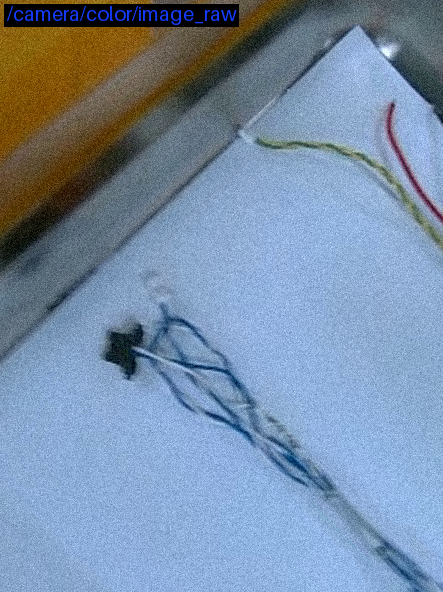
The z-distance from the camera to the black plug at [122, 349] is 18.8 cm.
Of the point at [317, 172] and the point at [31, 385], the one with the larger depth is the point at [317, 172].
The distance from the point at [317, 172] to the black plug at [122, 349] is 8.6 cm.
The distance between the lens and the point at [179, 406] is 18.7 cm.
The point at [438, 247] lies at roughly 21.2 cm from the camera.
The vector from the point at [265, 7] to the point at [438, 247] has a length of 9.7 cm.
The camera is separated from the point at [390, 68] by 22.6 cm.
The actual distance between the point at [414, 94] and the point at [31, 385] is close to 16.3 cm.
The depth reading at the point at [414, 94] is 22.6 cm.
